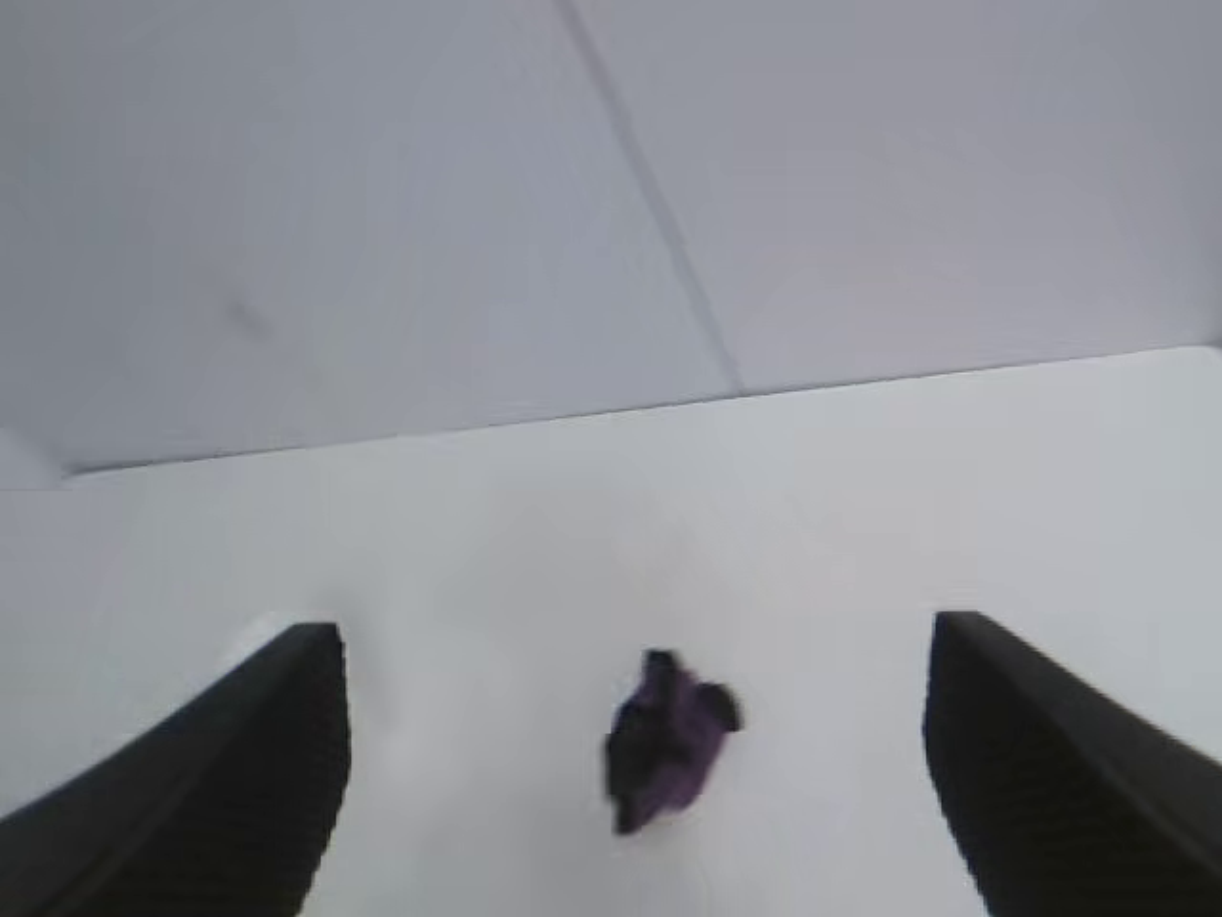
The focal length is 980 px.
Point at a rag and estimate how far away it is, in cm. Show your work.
Location: (665, 742)
Edges: (613, 824), (700, 678)
Size in the image = √((700 - 613)² + (824 - 678)²) = 170 px
Real size ≈ 10.6 cm
Distance = focal length · real size / size in the image = 980 · 10.6 / 170 = 61.1 cm
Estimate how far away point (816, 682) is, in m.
0.629
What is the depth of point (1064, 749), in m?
0.088
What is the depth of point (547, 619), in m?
0.734
